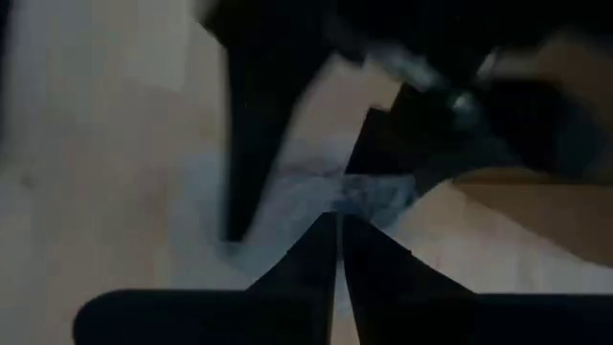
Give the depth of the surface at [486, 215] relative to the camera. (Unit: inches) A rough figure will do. 14 in.
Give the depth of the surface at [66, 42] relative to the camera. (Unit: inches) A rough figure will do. 9 in.
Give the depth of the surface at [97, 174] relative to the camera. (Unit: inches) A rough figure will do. 9 in.
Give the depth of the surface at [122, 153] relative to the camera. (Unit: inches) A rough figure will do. 10 in.
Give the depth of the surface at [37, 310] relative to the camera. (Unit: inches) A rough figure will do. 9 in.
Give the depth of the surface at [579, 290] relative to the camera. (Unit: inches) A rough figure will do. 16 in.
